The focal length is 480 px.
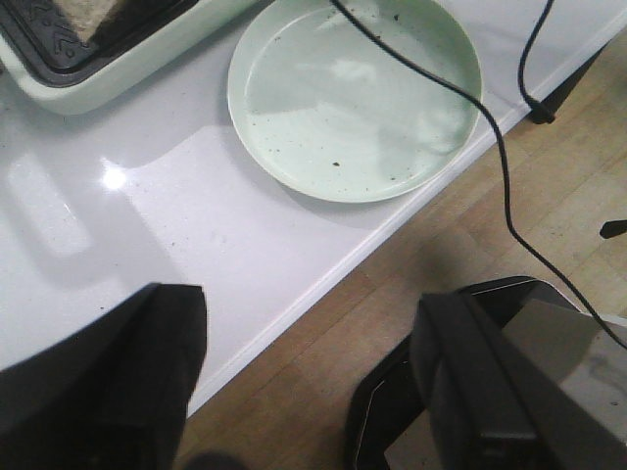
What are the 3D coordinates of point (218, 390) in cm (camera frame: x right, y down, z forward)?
(-6.3, 11.6, 31.6)

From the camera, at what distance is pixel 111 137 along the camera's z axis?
0.368 meters

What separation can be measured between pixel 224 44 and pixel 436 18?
0.545ft

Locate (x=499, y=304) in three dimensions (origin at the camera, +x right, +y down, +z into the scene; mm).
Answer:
(357, 175, 933)

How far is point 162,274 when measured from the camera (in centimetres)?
33.7

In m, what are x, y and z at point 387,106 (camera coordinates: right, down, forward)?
(0.054, -0.080, 0.357)

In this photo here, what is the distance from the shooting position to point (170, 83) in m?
0.379

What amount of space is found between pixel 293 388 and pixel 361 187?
2.649 ft

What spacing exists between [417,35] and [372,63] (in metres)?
0.042

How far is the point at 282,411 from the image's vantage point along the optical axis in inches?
40.38

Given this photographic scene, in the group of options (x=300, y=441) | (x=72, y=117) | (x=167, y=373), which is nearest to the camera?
(x=167, y=373)

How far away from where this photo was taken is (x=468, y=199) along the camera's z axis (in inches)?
45.62

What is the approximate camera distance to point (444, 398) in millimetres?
88

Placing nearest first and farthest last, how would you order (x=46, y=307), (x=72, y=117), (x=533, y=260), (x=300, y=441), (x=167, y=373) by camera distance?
(x=167, y=373), (x=46, y=307), (x=72, y=117), (x=300, y=441), (x=533, y=260)

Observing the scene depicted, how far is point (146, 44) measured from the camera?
12.55 inches

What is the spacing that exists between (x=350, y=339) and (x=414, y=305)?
0.541ft

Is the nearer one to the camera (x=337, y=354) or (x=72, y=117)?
(x=72, y=117)

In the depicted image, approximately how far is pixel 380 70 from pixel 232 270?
18.6cm

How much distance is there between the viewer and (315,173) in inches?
13.54

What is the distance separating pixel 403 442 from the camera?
0.875m

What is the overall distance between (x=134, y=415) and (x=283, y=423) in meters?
1.033

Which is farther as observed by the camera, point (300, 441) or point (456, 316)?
point (300, 441)

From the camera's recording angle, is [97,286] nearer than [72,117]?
Yes
